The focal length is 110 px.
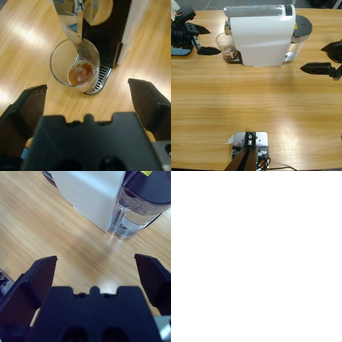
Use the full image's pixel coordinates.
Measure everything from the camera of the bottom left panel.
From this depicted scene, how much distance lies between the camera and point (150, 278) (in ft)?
0.284

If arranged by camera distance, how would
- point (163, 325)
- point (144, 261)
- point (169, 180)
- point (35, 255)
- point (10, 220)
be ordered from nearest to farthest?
1. point (163, 325)
2. point (144, 261)
3. point (169, 180)
4. point (35, 255)
5. point (10, 220)

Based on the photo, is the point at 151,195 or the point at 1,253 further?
the point at 1,253

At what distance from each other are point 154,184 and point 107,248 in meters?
0.180

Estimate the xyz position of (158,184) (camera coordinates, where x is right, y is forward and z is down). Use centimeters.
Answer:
(9.3, 13.0, -9.2)

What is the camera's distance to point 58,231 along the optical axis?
1.033ft

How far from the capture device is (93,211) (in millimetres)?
245

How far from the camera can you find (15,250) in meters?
0.321

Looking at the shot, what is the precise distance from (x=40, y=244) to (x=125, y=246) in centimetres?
23.9

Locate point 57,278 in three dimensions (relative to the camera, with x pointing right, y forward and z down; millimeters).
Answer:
(-77, 296, 61)

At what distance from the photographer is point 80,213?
0.317 m

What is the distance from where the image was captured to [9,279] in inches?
12.13

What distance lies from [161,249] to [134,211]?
0.612 feet

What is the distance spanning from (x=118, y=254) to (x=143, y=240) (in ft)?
0.268

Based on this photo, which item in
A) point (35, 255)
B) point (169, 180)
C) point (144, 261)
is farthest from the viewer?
point (35, 255)

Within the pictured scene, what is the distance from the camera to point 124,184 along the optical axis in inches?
5.27

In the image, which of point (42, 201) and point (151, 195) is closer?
point (151, 195)

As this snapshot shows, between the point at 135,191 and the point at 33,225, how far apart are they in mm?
287

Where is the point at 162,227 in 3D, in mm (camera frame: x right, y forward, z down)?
(217, 285, -82)

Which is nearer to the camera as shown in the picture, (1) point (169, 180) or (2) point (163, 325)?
(2) point (163, 325)

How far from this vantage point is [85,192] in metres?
0.204

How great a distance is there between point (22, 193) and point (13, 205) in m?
0.046

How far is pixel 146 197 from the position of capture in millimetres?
130
